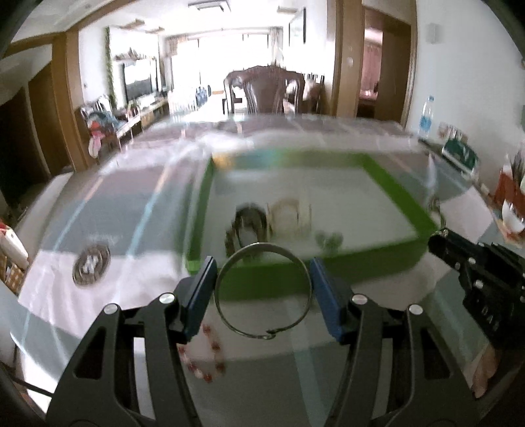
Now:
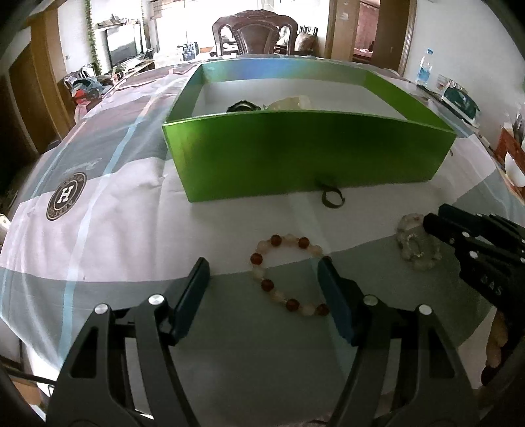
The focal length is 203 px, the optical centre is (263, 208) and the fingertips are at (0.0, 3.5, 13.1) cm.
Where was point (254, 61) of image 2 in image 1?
[260, 152]
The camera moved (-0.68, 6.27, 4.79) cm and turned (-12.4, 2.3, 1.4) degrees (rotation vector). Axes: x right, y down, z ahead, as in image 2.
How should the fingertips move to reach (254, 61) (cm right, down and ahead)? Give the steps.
In image 1: (260, 152)
Lens distortion: too large to triangulate
Depth ≈ 23.7 cm
Right of the camera ≈ -1.2 cm
Down from the camera ≈ -21.2 cm
From the fingertips = (right, down, depth) - fingertips = (-1.2, -21.2, 23.7) - (0.0, 3.5, 13.1) = (-1.2, -24.7, 10.6) cm
Between the fingers? no
